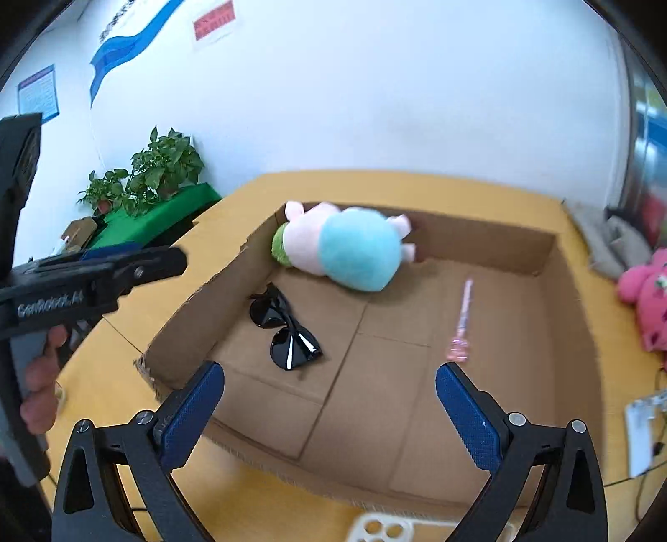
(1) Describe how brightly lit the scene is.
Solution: Brightly and fairly evenly lit
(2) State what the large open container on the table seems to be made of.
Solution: It seems to be made of brown corrugated cardboard.
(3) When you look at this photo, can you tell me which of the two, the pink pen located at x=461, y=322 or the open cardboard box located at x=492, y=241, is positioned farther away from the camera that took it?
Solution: the open cardboard box
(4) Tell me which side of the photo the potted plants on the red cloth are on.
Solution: The potted plants are on the left side, but the cloth there is green, not red.
